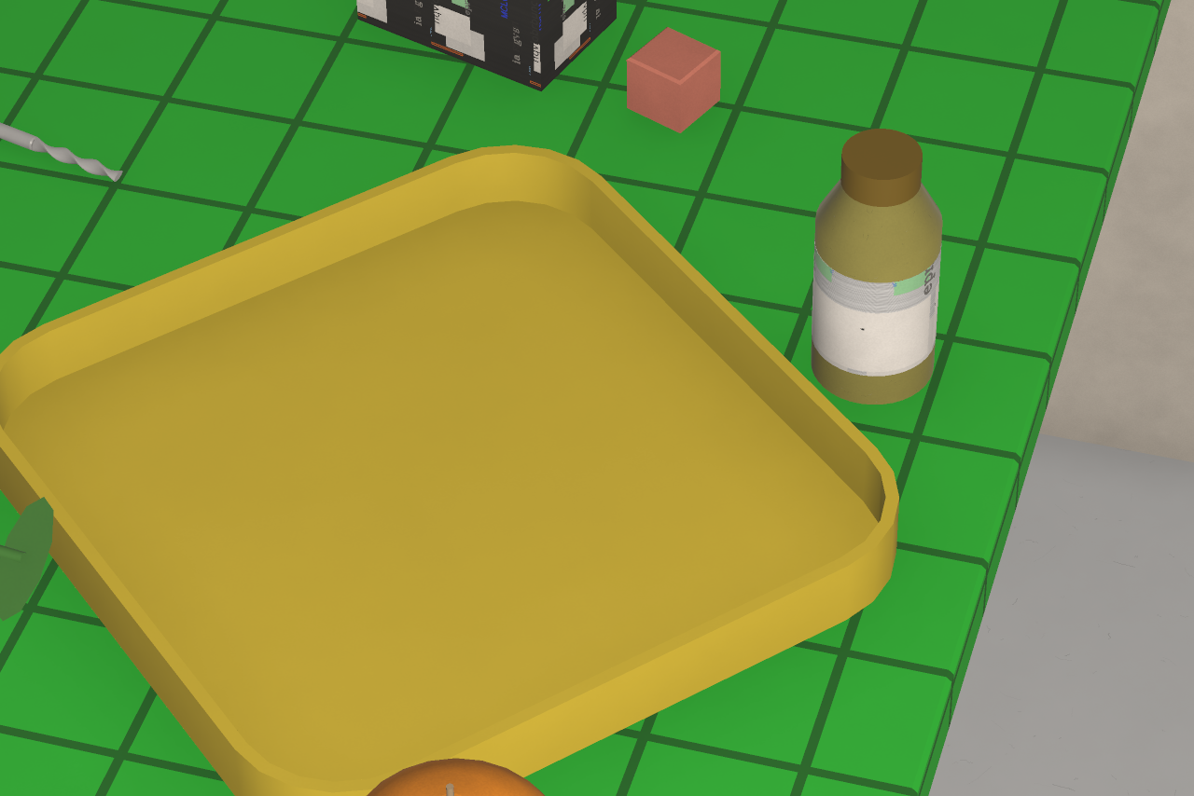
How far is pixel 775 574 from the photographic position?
1.45 meters

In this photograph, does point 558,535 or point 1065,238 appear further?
point 1065,238

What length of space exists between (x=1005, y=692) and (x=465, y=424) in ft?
2.68

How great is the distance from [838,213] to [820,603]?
152 millimetres

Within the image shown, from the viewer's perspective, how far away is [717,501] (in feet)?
4.84

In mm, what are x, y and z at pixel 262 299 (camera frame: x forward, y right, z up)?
(1561, -132, 39)

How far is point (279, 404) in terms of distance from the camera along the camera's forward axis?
1.52 meters

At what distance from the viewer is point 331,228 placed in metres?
1.56

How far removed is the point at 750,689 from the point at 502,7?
0.37m

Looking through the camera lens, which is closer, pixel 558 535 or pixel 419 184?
pixel 558 535

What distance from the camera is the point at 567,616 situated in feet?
4.70

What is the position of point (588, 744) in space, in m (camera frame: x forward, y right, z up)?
(1.390, -0.003, -0.122)

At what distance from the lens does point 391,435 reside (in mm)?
1503

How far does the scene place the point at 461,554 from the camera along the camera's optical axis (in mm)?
1457

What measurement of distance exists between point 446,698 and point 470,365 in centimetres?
17.5

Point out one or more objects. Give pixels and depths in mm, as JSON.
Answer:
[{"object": "bottle", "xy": [876, 273], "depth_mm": 1471}]

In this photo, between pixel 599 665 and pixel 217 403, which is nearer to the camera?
pixel 599 665

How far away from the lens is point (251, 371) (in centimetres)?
153.1
